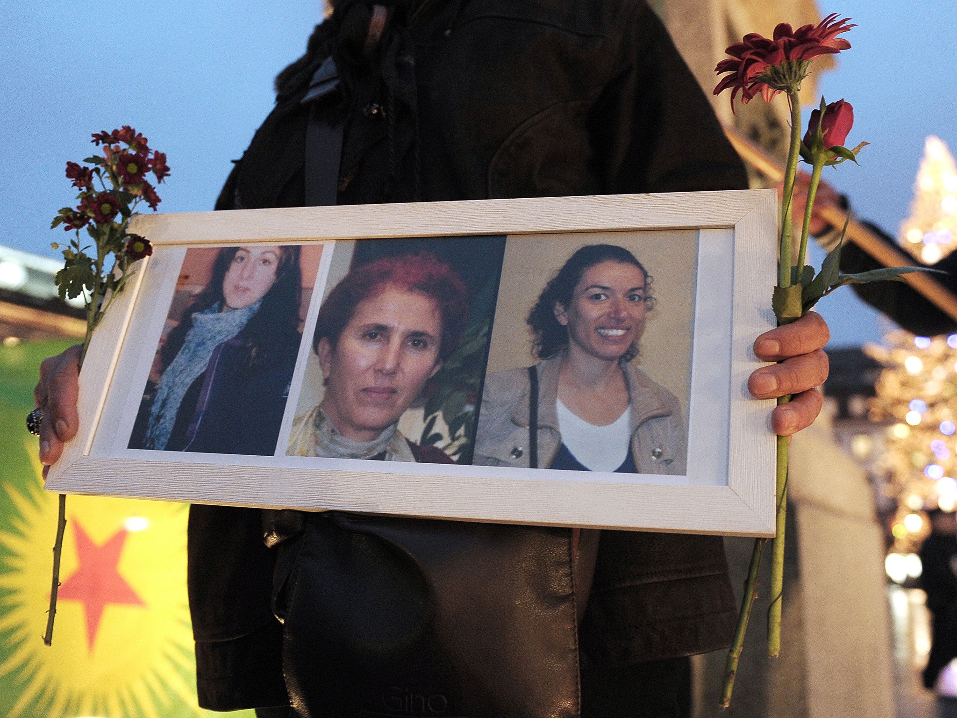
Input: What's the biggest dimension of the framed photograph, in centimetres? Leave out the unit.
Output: 46.7
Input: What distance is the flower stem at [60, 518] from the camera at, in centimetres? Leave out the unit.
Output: 89.7
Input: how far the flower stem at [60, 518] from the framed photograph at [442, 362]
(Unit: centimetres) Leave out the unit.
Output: 31.7
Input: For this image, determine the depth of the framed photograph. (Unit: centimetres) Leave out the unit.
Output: 83.3
